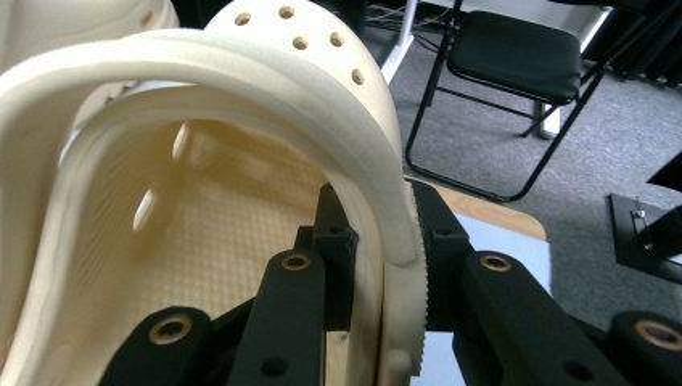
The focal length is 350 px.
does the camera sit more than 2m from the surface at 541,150 nope
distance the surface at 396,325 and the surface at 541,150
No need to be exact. approx 1.6m
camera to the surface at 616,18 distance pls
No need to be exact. About 1.6m from the camera.
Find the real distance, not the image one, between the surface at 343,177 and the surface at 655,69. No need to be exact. 2.3m or so.
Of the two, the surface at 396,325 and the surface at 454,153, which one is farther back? Farther: the surface at 454,153
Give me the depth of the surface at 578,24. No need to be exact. Around 1.4m.
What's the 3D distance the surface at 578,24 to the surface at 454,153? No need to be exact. About 0.7m.
